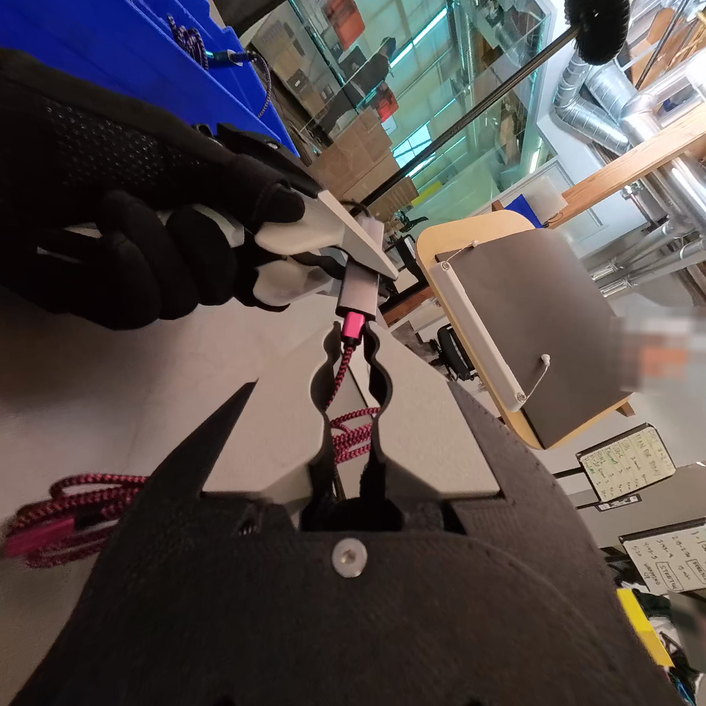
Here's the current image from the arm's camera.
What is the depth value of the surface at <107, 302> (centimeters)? It's roughly 13.1 cm from the lens.
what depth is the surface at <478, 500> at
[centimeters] It's 6.3 cm away.
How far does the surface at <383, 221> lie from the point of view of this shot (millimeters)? Roughly 4077 mm.
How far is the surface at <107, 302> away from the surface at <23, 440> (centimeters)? That's roughly 7.1 cm.
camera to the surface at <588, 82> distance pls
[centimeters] It's roughly 271.1 cm from the lens.
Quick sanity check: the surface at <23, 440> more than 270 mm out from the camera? no
